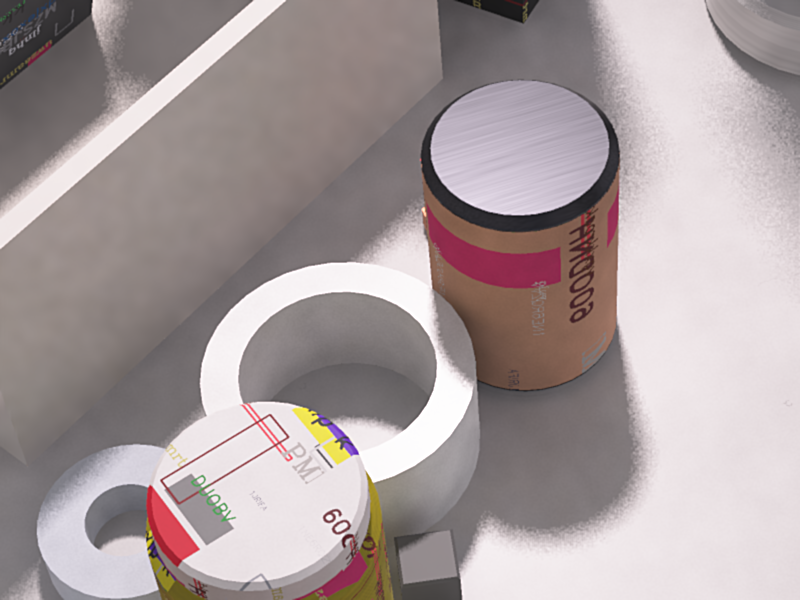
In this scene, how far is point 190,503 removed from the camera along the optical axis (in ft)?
2.297

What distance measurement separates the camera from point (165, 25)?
1.027 meters

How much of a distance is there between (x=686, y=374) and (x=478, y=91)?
146mm

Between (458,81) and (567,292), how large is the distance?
0.185 meters

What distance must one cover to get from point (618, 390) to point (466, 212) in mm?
122

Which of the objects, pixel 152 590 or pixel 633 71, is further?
pixel 633 71

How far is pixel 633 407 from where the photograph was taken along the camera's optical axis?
0.887 metres

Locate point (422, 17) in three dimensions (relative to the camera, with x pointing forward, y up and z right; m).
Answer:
(0.958, 0.121, 0.010)

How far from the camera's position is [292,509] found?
2.285ft

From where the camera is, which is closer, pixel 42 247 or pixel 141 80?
pixel 42 247

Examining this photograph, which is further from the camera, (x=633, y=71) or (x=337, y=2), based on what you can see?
(x=633, y=71)

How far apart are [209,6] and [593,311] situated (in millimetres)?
272

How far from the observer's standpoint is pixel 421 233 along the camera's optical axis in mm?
947

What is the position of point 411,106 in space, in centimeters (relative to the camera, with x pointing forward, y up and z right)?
(99.0, 8.6, 0.5)

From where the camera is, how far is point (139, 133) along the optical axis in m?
0.834

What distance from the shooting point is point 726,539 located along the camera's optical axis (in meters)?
0.848

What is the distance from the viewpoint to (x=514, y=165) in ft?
2.697
